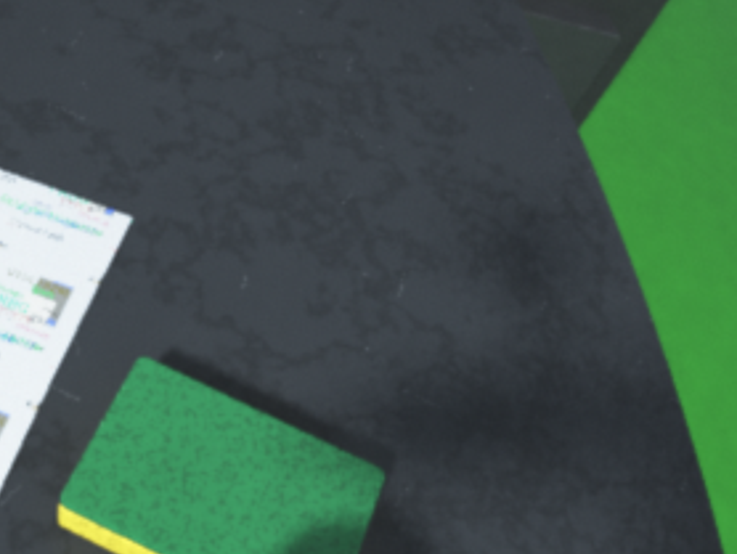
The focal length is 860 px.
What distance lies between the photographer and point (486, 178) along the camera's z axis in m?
0.521

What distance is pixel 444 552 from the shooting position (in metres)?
0.366

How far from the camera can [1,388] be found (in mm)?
337

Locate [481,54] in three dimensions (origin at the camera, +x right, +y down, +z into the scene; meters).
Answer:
(0.083, -0.160, 0.603)

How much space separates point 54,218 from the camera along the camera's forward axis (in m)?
0.397

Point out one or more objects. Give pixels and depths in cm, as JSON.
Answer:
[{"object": "sponge", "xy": [224, 499], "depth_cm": 31.6}]

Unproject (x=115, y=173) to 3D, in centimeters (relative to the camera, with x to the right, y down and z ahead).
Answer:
(-12.9, -5.5, 42.6)

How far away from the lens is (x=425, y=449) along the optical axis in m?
0.394

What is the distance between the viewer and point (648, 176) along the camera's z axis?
208.7 centimetres

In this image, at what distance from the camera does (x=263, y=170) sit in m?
0.461

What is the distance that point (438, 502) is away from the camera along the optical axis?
1.246 ft
